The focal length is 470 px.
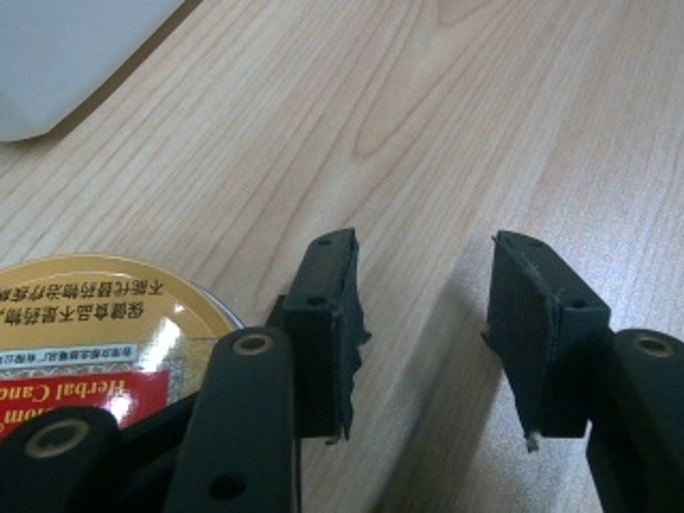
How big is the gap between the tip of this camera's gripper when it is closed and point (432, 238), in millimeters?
10

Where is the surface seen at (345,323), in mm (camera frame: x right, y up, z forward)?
(1, -11, 78)

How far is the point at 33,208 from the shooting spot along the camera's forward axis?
124mm

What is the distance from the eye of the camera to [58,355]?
0.084m

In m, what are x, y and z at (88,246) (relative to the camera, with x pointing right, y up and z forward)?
(-0.062, 0.002, 0.119)

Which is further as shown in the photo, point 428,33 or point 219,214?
point 428,33

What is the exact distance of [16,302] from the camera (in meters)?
0.088

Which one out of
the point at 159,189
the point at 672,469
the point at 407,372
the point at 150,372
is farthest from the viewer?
the point at 159,189

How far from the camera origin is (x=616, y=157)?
0.126 meters

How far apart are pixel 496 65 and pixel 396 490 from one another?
4.84 inches

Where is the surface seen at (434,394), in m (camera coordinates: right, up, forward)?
(0.021, -0.031, 0.102)

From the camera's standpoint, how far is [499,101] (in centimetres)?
13.5

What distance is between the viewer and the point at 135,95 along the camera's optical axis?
13.8 cm

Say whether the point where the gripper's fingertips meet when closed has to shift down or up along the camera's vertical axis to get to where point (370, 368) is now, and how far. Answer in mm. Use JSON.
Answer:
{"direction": "down", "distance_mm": 23}

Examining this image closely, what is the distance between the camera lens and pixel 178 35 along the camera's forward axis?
147 millimetres

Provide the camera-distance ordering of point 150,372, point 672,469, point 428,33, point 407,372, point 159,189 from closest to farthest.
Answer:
point 672,469 < point 150,372 < point 407,372 < point 159,189 < point 428,33

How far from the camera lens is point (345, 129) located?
0.431 feet

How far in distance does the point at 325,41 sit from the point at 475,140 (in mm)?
57

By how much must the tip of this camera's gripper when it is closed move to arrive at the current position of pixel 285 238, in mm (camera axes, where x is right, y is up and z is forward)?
(-34, 7, 8)

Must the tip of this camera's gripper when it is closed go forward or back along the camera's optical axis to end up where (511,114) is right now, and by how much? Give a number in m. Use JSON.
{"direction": "forward", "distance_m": 0.022}

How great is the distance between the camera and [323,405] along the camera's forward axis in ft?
0.244

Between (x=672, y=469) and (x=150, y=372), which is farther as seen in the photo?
(x=150, y=372)

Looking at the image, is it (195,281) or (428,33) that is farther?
(428,33)

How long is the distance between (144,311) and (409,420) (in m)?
0.058

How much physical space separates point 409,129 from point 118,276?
3.29 inches

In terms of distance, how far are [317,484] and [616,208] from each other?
0.102m

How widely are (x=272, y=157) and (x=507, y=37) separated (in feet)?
0.283
